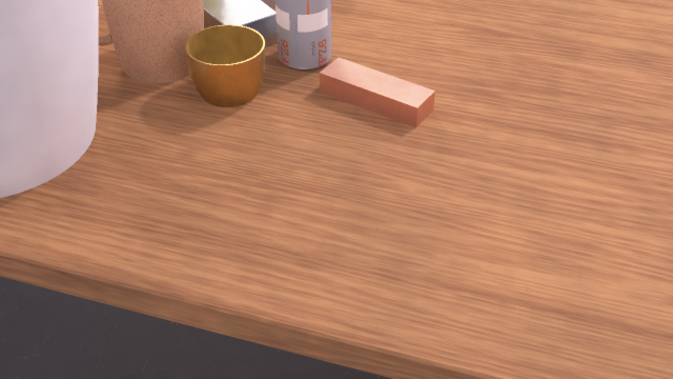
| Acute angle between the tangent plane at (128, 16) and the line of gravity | 2° |
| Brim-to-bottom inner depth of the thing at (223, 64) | 48 mm |
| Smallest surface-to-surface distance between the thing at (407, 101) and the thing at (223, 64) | 51 mm |
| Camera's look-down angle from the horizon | 40° |
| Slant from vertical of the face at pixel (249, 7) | 90° |
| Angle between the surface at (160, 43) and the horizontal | 85° |
